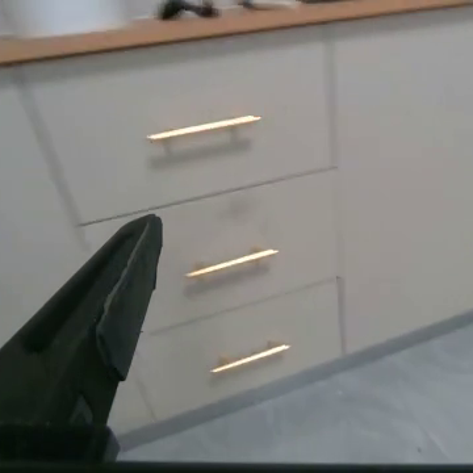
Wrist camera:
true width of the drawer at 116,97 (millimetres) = 203
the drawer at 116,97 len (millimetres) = 382
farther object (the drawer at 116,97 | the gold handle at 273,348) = gold handle
